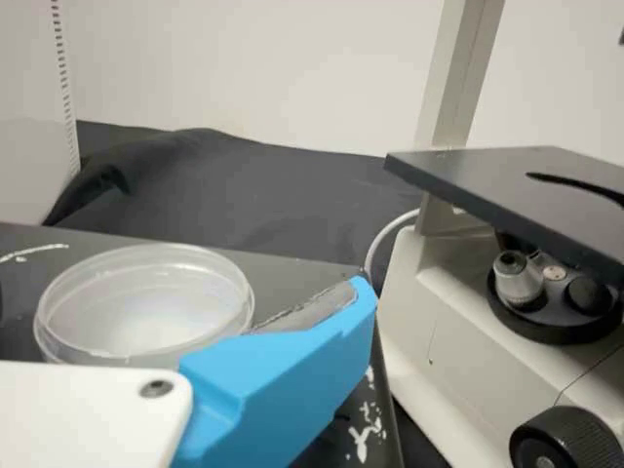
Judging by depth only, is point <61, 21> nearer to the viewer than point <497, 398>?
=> no
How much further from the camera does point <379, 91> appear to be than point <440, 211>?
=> about 27.2 in
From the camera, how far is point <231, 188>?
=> about 29.6 in
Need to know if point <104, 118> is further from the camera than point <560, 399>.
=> yes
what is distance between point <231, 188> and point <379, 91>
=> about 18.4 in
